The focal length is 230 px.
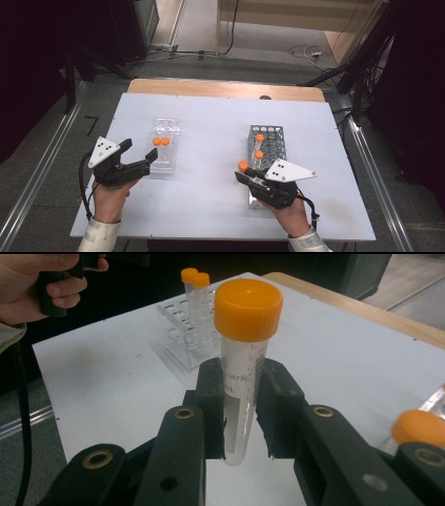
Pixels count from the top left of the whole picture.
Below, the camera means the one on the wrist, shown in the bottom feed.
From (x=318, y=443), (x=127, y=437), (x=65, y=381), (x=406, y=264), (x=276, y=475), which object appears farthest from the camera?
(x=406, y=264)

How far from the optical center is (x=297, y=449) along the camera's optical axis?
7.8 centimetres

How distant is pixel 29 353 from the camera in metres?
0.96

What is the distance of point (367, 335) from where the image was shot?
379 mm

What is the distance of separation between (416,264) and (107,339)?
3321mm

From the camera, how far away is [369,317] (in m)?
0.46

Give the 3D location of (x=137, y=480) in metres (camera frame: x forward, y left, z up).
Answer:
(0.063, 0.024, -0.028)

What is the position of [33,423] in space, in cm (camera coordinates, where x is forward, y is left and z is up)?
(108.8, 89.3, -20.6)

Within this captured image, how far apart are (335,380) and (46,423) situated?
1.26 meters

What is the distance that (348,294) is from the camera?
1.57 m

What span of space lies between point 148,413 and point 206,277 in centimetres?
17.8

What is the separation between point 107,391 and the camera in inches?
12.33

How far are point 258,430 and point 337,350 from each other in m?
0.20

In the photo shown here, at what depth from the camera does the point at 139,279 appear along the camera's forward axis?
0.89 m

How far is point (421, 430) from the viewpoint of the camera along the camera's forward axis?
0.11 meters

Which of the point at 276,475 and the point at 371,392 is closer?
the point at 276,475

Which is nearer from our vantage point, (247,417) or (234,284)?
(234,284)
